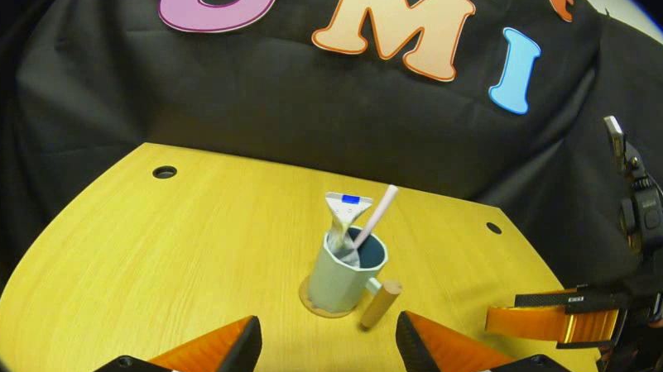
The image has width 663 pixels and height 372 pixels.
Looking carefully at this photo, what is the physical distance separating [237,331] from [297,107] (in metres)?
0.541

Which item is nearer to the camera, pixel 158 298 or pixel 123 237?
pixel 158 298

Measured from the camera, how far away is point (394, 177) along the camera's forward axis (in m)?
0.707

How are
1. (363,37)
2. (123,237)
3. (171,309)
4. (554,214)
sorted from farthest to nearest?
(554,214) > (363,37) > (123,237) > (171,309)

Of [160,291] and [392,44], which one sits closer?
[160,291]

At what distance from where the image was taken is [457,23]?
0.456m

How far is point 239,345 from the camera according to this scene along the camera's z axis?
3.88 inches

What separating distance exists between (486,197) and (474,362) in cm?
81.1

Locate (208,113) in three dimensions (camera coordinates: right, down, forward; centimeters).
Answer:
(-28.4, -19.8, 55.4)

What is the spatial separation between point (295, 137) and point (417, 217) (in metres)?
0.365

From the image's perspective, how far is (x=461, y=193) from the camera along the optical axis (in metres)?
0.766

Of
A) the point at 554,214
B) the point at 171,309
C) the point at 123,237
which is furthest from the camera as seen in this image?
the point at 554,214

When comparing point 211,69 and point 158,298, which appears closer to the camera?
point 158,298

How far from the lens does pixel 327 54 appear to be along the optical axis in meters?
0.496

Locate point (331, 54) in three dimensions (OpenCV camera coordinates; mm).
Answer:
(0, -316, 497)

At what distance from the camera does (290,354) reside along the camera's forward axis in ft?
0.846

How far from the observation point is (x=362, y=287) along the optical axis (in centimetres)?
28.3

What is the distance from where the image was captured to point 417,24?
0.461 m

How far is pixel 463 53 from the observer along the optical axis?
0.502m

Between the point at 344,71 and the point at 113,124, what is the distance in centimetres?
59.8

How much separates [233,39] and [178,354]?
0.587m

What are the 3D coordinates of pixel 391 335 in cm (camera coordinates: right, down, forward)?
(8.7, 23.8, 31.2)

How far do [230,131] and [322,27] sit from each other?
1.121ft
